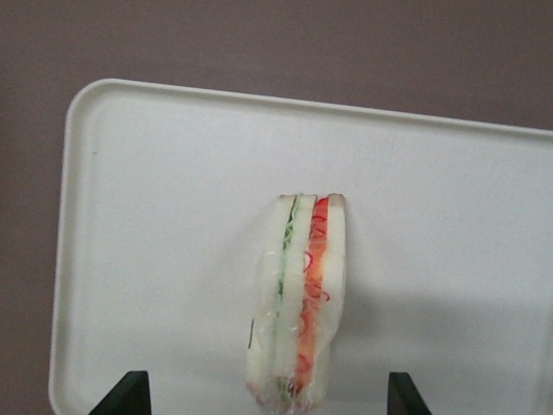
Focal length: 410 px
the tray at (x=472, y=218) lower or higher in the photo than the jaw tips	higher
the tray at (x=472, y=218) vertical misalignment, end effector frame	5.1 centimetres up
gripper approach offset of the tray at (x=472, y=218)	13.7 centimetres
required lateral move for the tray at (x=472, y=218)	right
